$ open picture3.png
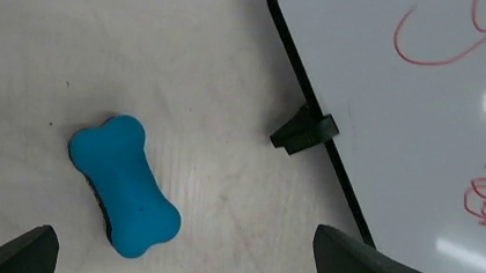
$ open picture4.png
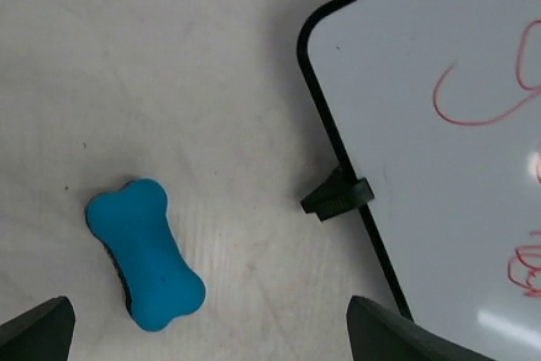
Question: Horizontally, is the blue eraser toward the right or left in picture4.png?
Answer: left

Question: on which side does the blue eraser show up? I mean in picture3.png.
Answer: left

